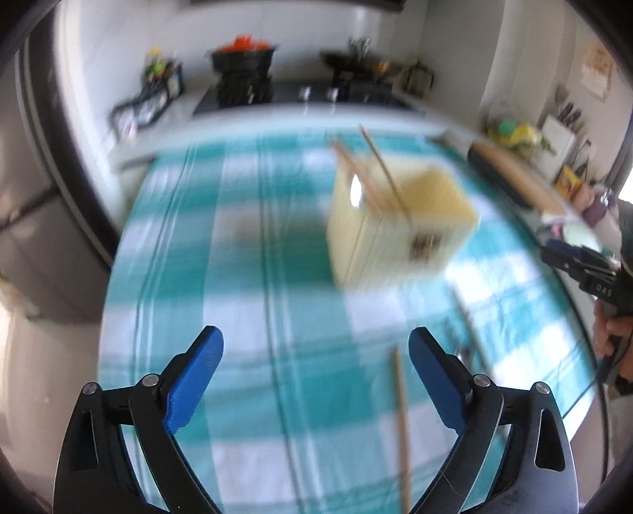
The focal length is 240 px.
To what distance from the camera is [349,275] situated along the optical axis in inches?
11.37

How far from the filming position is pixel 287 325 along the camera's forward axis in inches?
11.00

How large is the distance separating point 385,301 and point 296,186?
264 mm

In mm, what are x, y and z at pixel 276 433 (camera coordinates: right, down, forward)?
(-39, 175, 202)

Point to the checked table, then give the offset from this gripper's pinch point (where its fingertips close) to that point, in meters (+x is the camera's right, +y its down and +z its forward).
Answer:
(237, 277), offset (-0.101, -0.014, 0.182)

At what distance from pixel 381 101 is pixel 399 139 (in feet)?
0.75

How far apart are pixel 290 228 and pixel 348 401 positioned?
0.848 feet

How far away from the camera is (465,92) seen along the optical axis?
0.69m

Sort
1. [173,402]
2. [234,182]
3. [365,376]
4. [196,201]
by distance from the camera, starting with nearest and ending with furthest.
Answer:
[173,402], [365,376], [196,201], [234,182]

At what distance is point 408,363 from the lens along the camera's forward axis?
25.8 cm

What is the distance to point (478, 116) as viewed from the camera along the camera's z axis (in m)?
0.69

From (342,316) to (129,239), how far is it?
37.2cm

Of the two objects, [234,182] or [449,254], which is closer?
[449,254]

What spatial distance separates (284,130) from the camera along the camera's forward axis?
0.56 metres

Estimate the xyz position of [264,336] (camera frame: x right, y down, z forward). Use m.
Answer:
(-0.058, 0.086, 0.268)

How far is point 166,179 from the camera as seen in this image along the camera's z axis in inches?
17.42

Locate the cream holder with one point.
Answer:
[400, 222]

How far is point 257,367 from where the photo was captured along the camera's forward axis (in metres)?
0.24

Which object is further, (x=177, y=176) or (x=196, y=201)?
(x=177, y=176)
